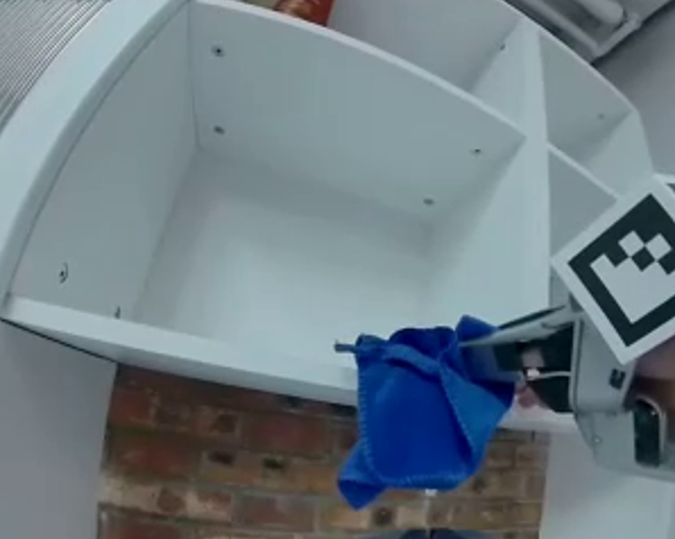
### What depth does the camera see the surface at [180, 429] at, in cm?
About 44.7 cm

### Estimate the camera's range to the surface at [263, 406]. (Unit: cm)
About 48.2 cm

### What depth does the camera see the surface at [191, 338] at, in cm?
About 21.6 cm

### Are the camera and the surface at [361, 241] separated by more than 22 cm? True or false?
True

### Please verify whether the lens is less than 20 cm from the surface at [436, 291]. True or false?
False

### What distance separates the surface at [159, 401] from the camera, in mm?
About 456 mm

